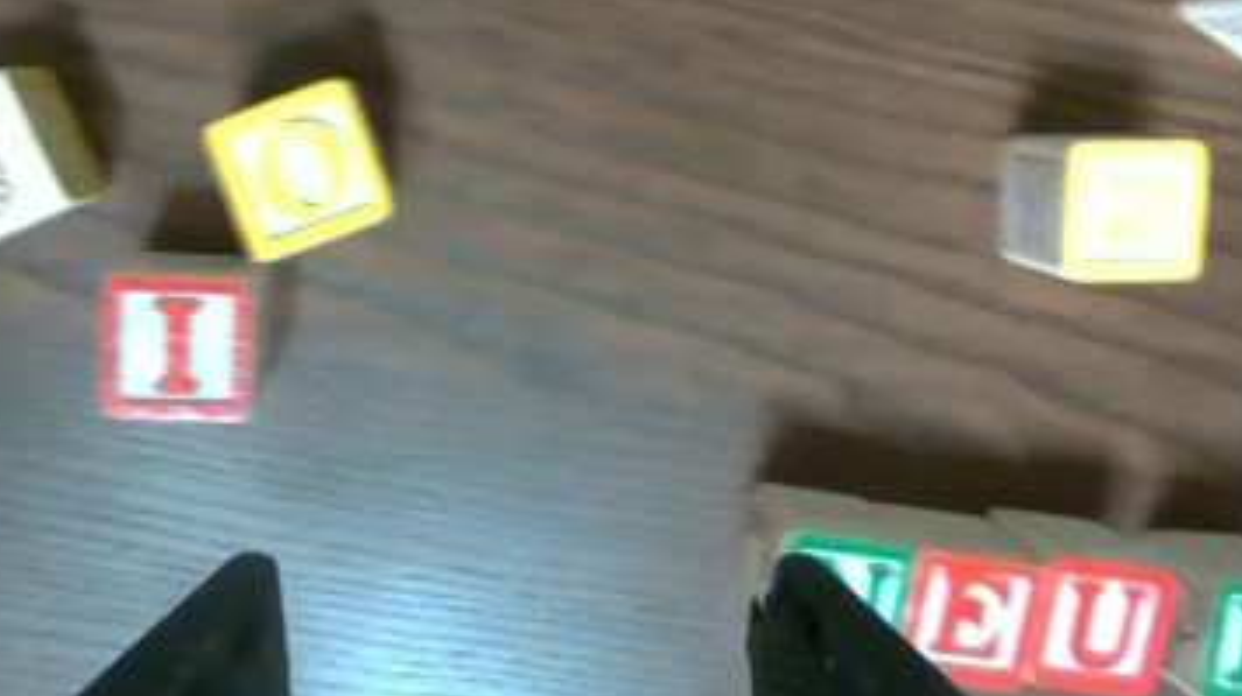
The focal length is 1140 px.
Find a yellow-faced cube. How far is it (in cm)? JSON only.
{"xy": [299, 166], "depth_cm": 22.8}
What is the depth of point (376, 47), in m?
0.255
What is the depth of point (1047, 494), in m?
0.279
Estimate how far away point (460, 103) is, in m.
0.258
